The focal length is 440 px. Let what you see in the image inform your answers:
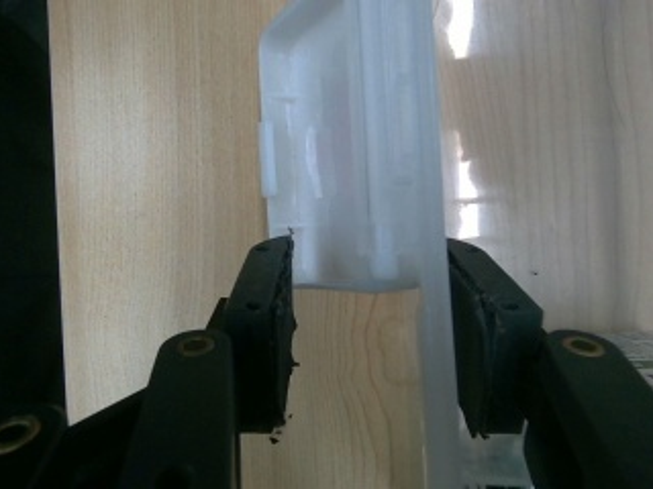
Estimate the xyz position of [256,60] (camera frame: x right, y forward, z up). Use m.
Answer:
(-0.027, 0.169, 0.071)

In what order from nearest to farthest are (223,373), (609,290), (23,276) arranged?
(223,373)
(609,290)
(23,276)

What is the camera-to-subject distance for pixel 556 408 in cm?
6.3

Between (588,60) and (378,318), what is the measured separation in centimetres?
12.1

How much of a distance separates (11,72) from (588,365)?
0.269 metres

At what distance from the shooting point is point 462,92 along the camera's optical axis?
0.162 meters

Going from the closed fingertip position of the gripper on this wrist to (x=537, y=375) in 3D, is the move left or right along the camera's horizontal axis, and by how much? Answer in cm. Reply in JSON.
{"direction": "right", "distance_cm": 2.5}

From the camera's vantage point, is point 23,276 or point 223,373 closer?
point 223,373

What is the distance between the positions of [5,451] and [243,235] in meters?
0.118

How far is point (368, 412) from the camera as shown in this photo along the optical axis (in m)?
0.165

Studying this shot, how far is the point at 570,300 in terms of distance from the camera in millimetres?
159

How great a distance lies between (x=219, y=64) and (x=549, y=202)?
13.4cm

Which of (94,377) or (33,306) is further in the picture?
(33,306)

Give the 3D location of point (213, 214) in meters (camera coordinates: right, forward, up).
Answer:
(-0.044, 0.170, 0.011)

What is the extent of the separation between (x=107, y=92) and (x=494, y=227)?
0.158 m

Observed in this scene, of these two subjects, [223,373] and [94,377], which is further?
[94,377]

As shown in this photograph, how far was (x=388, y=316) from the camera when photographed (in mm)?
165

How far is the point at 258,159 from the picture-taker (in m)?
0.169

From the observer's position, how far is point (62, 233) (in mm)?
176

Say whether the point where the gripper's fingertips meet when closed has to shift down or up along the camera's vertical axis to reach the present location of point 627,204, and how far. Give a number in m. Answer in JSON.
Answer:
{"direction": "up", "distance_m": 0.023}

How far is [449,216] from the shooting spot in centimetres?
16.3

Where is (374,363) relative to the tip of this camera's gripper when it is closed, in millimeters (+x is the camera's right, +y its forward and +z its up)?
(9, 53, -36)

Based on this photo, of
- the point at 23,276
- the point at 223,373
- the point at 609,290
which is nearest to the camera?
the point at 223,373

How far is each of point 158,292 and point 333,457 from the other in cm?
9.2

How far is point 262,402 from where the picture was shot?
0.258ft

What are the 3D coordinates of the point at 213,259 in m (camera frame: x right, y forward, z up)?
(-0.044, 0.170, -0.006)

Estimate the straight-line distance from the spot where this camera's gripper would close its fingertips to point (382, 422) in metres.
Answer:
0.079
